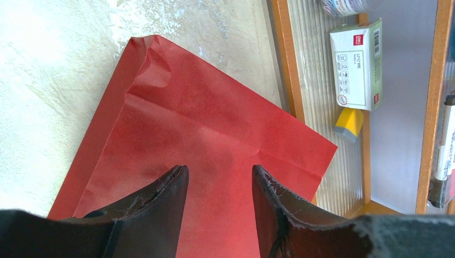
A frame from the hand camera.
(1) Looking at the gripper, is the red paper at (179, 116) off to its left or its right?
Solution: left
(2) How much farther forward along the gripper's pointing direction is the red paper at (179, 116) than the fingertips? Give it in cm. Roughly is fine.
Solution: about 3 centimetres
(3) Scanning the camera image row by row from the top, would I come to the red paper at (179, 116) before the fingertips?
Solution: yes
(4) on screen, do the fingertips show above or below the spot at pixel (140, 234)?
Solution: above
